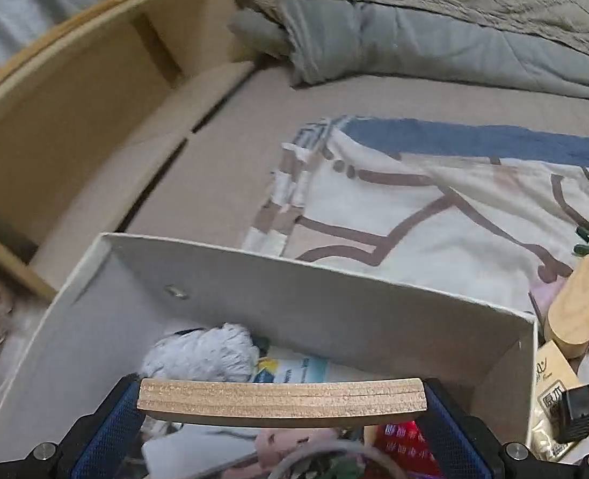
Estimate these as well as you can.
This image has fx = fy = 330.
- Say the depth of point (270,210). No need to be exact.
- The camera is 0.32 metres from point (270,210).
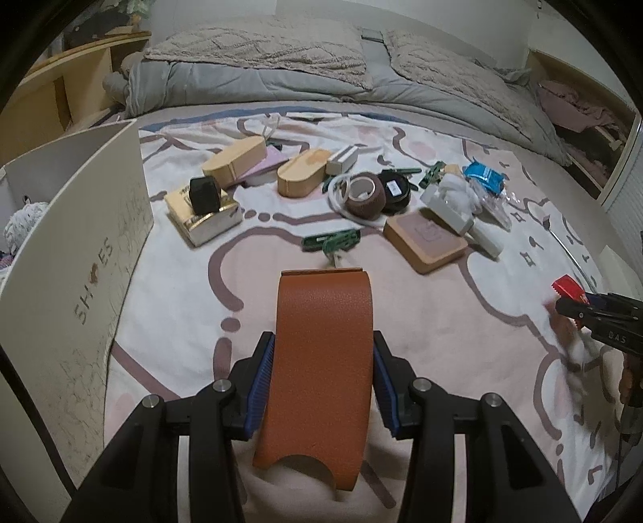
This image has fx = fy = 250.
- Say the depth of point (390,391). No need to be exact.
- The camera is 0.08 metres from point (390,391).
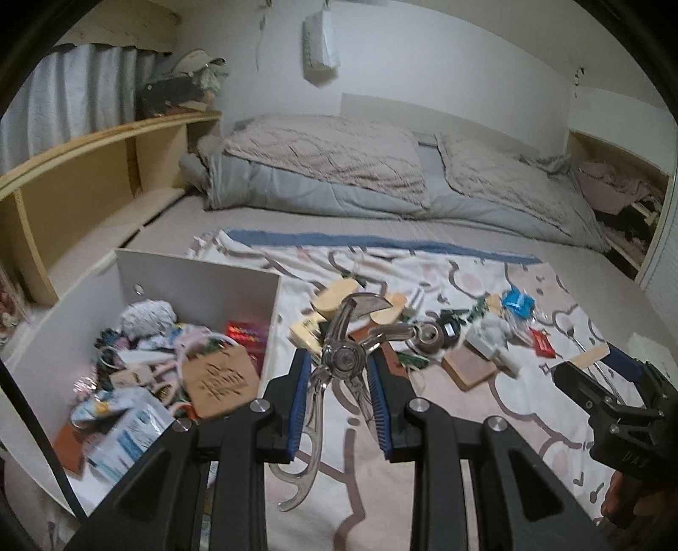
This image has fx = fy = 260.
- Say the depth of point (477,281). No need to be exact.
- The camera is 0.51 metres from point (477,281).
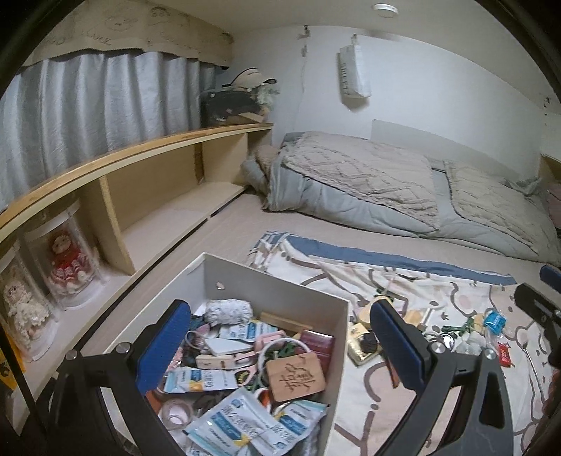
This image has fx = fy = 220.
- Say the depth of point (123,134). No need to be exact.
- The camera is 0.56 metres from point (123,134).
